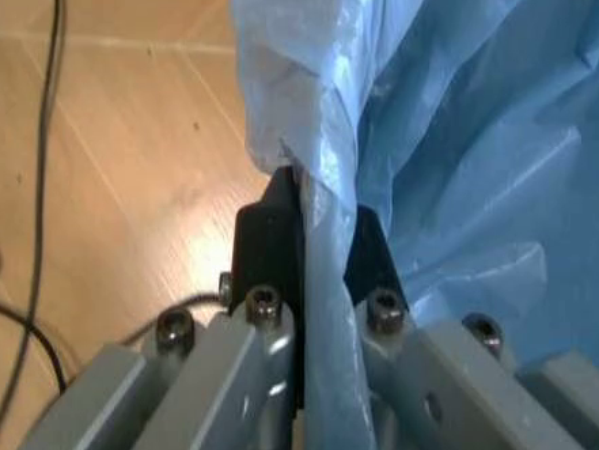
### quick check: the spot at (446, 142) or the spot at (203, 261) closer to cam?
spot at (446, 142)

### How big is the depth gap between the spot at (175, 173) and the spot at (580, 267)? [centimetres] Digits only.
26.5

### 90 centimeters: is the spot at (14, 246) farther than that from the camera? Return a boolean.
false

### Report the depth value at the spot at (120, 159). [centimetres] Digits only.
48.8

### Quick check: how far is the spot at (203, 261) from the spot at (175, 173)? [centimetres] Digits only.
8.3

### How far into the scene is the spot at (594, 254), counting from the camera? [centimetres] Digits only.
22.2

